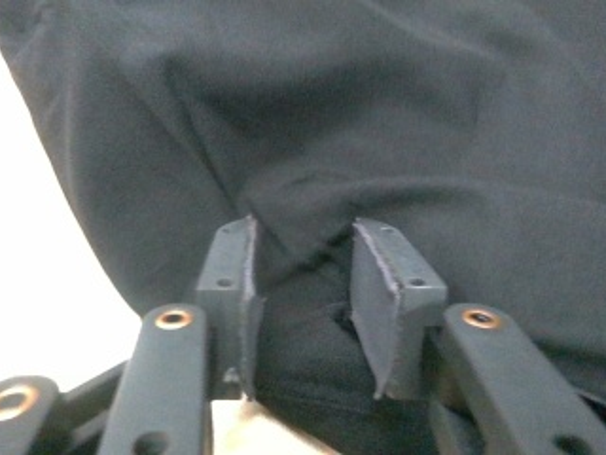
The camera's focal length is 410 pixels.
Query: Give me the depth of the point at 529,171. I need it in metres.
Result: 0.12 metres
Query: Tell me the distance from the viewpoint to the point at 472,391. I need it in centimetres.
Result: 6 centimetres
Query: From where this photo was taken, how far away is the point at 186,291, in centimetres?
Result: 10 centimetres
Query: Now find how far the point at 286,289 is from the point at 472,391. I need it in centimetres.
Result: 5 centimetres
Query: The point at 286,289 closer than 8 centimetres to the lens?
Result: no
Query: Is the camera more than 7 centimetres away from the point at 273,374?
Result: yes
